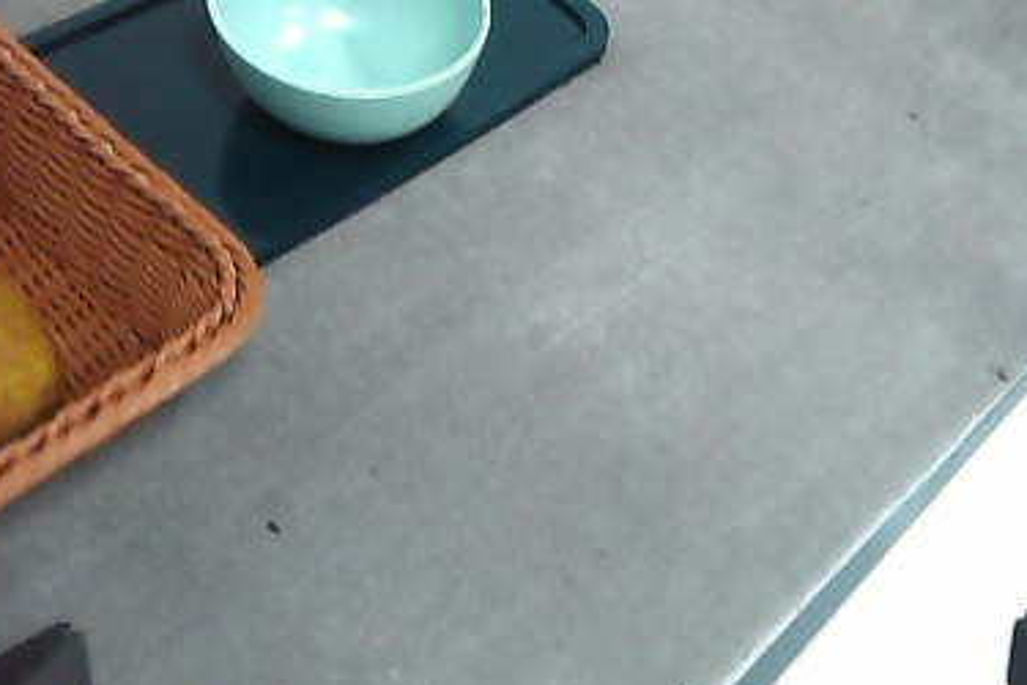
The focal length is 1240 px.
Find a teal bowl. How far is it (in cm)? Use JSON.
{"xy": [349, 15], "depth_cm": 59.8}
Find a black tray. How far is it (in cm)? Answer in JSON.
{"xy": [141, 56], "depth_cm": 57.6}
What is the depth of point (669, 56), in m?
0.638
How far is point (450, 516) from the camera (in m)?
0.465
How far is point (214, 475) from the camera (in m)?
0.459
